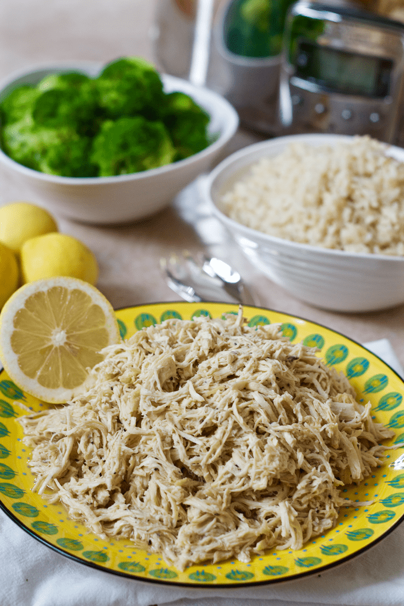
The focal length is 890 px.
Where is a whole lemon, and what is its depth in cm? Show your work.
Position in the image: (57, 259)
Opposite edges: (20, 255), (96, 262)
Apparent size = √((96 − 20)² + (262 − 255)²) = 76 px
Physical size ≈ 5.8 cm
Depth = focal length × physical size / apparent size = 890 × 5.8 / 76 = 67.9 cm
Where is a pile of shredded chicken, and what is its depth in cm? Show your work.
Position in the image: (205, 441)
Opposite edges: (32, 453), (390, 432)
Apparent size = √((390 − 32)² + (453 − 432)²) = 359 px
Physical size ≈ 21.1 cm
Depth = focal length × physical size / apparent size = 890 × 21.1 / 359 = 52.3 cm
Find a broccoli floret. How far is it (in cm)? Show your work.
Position in the image: (131, 146)
Opposite edges: (91, 152), (171, 141)
Apparent size = √((171 − 91)² + (152 − 141)²) = 81 px
Physical size ≈ 6.7 cm
Depth = focal length × physical size / apparent size = 890 × 6.7 / 81 = 73.6 cm
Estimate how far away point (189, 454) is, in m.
0.520
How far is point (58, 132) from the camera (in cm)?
75.1
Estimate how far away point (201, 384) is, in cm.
53.6
